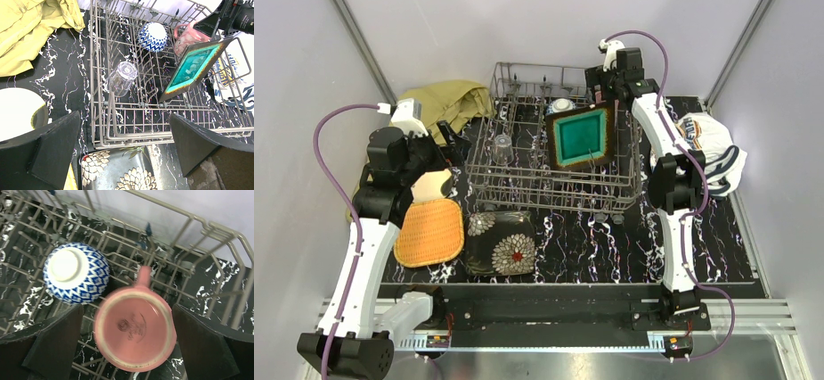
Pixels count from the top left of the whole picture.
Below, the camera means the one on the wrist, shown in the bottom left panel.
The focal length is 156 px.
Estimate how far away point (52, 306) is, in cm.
32.4
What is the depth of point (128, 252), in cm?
33.0
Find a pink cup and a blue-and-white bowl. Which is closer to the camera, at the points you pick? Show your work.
Pink cup: pixel (135, 334), depth ~ 16.0 cm
Blue-and-white bowl: pixel (75, 273), depth ~ 23.5 cm
Depths: 16.0 < 23.5
Closer to the camera: pink cup
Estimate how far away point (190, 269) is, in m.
0.308
